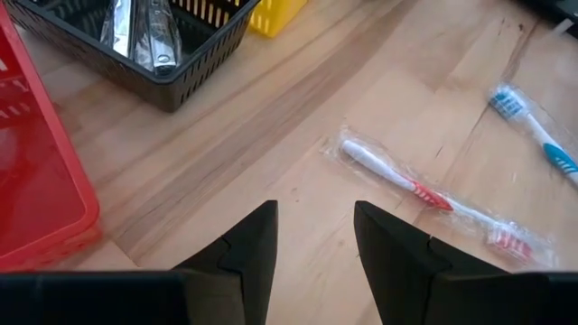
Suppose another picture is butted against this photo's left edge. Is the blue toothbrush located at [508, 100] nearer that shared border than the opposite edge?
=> no
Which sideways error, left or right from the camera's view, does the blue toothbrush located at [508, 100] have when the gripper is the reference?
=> right
